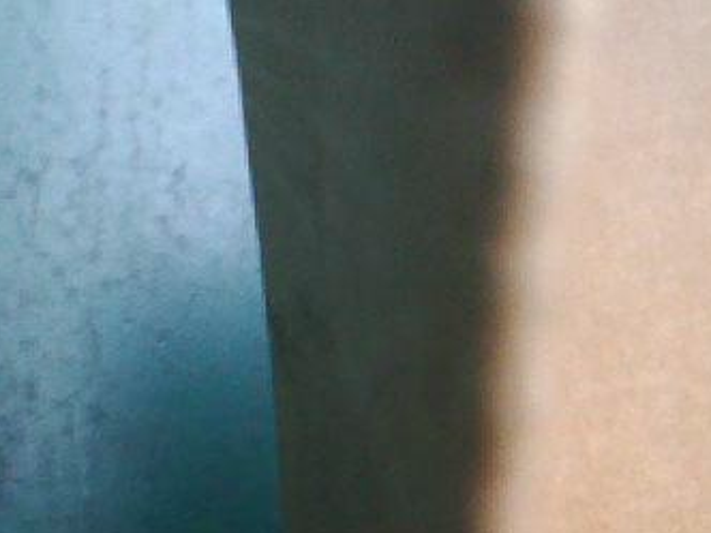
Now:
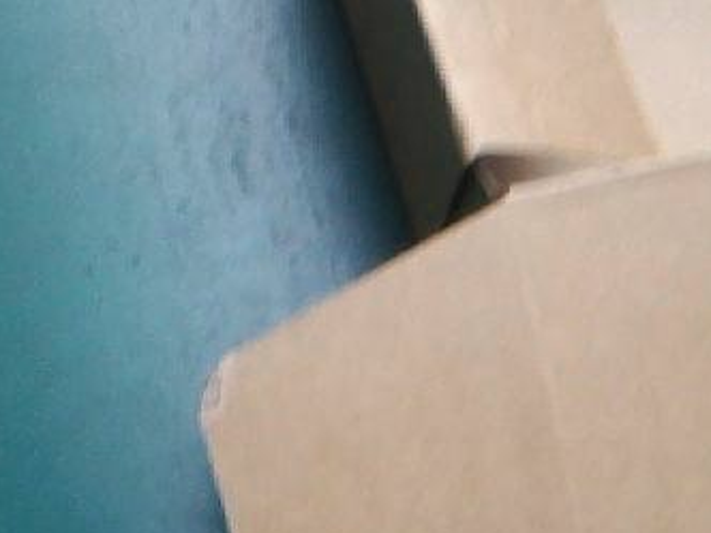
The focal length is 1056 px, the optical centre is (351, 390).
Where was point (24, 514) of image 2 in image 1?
out of view
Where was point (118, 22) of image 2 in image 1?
out of view
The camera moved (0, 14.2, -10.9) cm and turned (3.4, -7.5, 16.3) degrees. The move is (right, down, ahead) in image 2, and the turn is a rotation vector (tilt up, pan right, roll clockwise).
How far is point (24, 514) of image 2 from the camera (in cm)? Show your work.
Match in image 1: out of view, so can't triangulate
Estimated depth ≈ 35.7 cm
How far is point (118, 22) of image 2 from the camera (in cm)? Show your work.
Match in image 1: out of view, so can't triangulate
Estimated depth ≈ 40.2 cm
